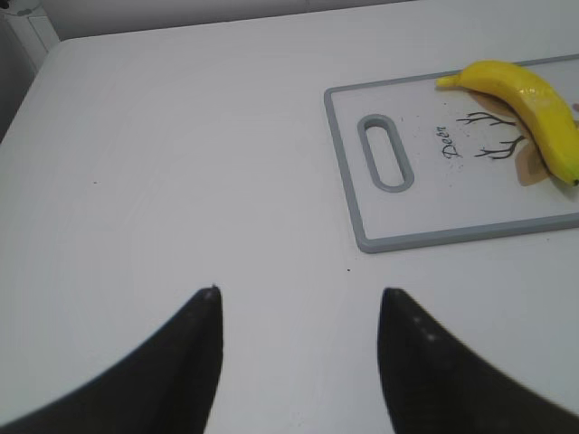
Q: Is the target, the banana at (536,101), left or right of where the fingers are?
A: It's right for the banana at (536,101).
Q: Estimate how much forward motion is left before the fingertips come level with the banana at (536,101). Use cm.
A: Around 34.3cm to go.
